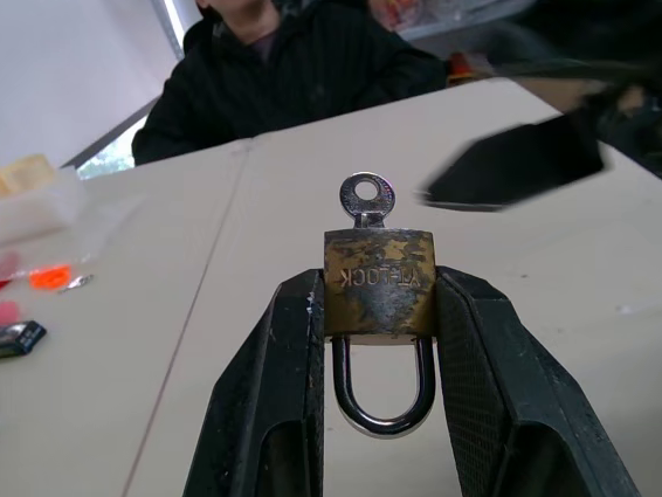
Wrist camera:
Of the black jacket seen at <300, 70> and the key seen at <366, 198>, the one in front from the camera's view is the key.
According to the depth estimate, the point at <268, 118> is 87 cm from the camera.
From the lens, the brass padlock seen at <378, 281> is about 9 cm away.
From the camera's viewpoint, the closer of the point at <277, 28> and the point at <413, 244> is the point at <413, 244>.
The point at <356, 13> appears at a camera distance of 90 cm.
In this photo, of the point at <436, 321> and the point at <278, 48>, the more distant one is the point at <278, 48>.
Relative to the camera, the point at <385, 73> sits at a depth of 87 cm.
